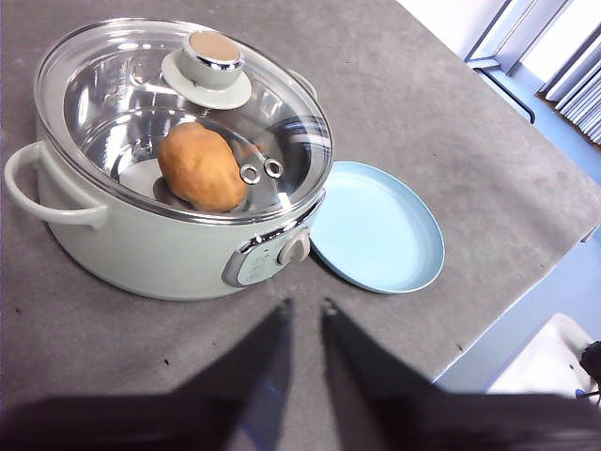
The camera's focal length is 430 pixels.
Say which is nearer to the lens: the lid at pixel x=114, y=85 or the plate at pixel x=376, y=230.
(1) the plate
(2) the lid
(2) the lid
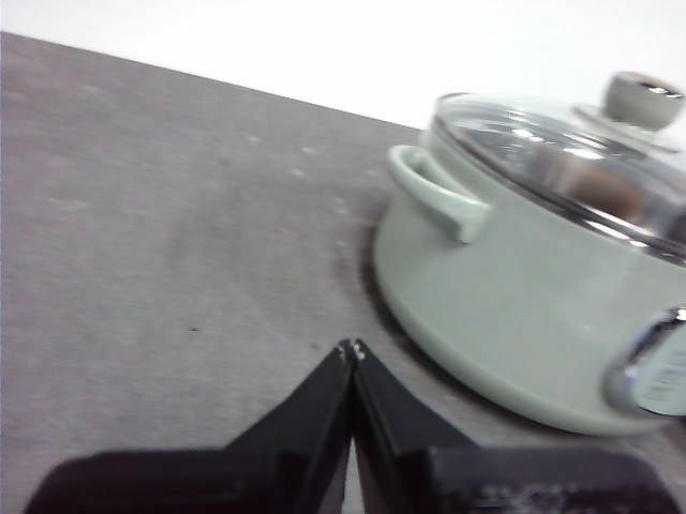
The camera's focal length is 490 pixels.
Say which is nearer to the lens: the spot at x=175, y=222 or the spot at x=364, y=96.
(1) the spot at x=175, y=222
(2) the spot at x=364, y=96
(1) the spot at x=175, y=222
